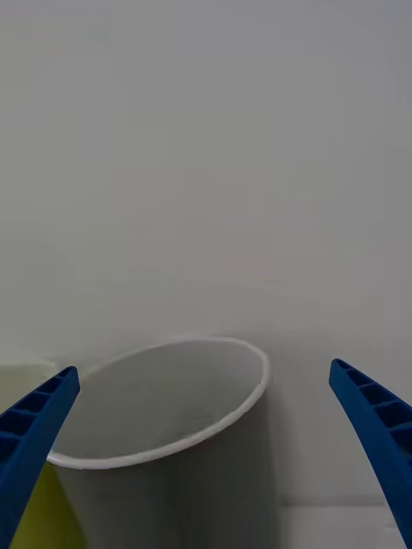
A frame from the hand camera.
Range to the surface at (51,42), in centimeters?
Maybe 35.3cm.
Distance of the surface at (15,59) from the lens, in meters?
It's roughly 0.365m from the lens.
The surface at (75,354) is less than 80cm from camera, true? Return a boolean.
true
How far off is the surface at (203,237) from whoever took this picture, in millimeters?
It's 363mm away.
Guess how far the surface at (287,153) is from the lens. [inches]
It's 12.8in away.
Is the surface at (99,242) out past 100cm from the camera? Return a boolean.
false
